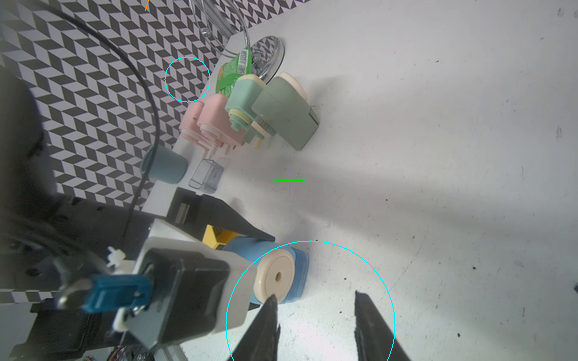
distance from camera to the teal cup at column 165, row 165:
0.476 m
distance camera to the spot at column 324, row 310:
0.211 m
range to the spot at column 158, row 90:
0.622 m
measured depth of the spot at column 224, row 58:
0.687 m
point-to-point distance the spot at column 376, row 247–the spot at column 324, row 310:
0.081 m
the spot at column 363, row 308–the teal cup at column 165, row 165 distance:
0.527 m
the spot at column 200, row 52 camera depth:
0.699 m
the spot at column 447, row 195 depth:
0.193 m
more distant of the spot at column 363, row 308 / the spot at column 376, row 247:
The spot at column 376, row 247
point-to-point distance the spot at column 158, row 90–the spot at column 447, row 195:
0.768 m
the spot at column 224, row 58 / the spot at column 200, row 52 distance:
0.092 m
